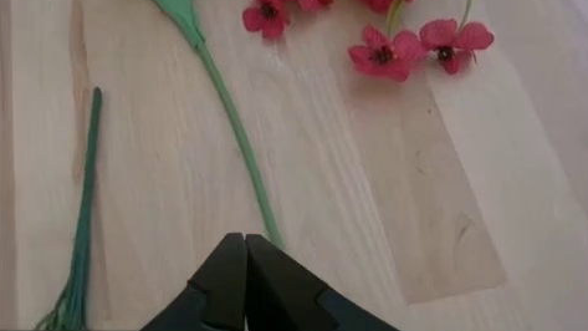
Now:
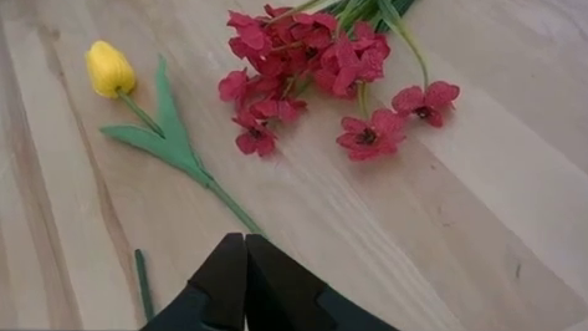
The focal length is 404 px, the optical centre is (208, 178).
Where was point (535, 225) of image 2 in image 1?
[496, 196]
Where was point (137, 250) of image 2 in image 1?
[97, 88]
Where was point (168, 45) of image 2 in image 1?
out of view
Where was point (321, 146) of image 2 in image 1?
[329, 50]
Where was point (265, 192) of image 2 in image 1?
[254, 76]
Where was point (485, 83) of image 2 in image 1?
[513, 49]
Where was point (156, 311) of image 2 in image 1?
[98, 156]
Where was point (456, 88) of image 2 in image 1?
[491, 38]
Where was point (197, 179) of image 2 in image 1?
[187, 37]
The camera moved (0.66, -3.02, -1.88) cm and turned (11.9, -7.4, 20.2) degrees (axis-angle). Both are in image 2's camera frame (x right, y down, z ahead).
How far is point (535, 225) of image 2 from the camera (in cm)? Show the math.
Same point in image 1: (496, 196)
Lens distortion: small
Corrected for the turn = (496, 196) rotated by (-11.9, 7.4, -20.2) degrees = (586, 163)
Disparity in y = 163 - 225 = -62 px
Pixels from centre = 163 - 178 = -15 px
Depth = (focal length * move down - pixels from centre * move ahead) / disparity = (404 * (-3.02) - (-15) * (-1.88)) / (-62) = (-1220.08 - 28.2) / (-62) = -1248.28 / (-62) = 20.1 cm
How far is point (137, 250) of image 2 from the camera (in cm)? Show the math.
Same point in image 1: (97, 88)
Lens distortion: small
Corrected for the turn = (97, 88) rotated by (-11.9, 7.4, -20.2) degrees = (143, 206)
Disparity in y = 206 - 250 = -44 px
Pixels from centre = 206 - 178 = 28 px
Depth = (focal length * move down - pixels from centre * move ahead) / disparity = (404 * (-3.02) - 28 * (-1.88)) / (-44) = (-1220.08 - (-52.64)) / (-44) = -1167.44 / (-44) = 26.5 cm
